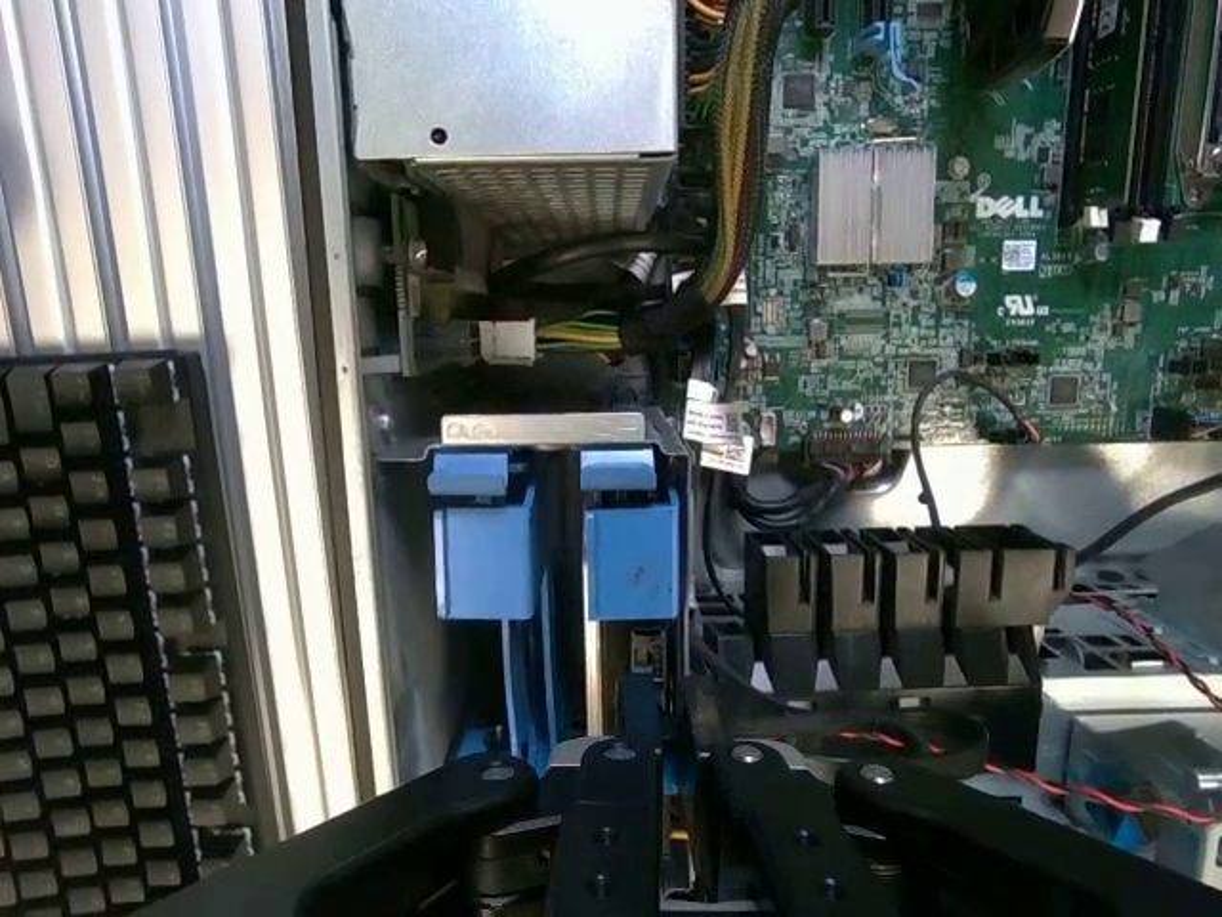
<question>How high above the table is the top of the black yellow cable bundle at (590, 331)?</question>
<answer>It reaches 9.4 centimeters.</answer>
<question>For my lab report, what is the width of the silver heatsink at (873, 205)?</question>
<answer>roughly 4.4 centimeters</answer>
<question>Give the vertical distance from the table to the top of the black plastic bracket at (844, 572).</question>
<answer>Its top is 9.6 centimeters up.</answer>
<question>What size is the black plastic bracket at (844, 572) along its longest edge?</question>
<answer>It measures roughly 5.1 centimeters.</answer>
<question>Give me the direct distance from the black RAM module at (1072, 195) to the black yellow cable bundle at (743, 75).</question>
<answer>The distance is about 16.1 centimeters.</answer>
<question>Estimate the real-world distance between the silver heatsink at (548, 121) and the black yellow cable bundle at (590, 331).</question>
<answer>My estimate is 8.8 centimeters.</answer>
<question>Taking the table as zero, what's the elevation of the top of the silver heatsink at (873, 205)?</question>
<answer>It reaches 2.1 centimeters.</answer>
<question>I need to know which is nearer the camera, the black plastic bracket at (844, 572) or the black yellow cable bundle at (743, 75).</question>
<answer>Going with the black yellow cable bundle.</answer>
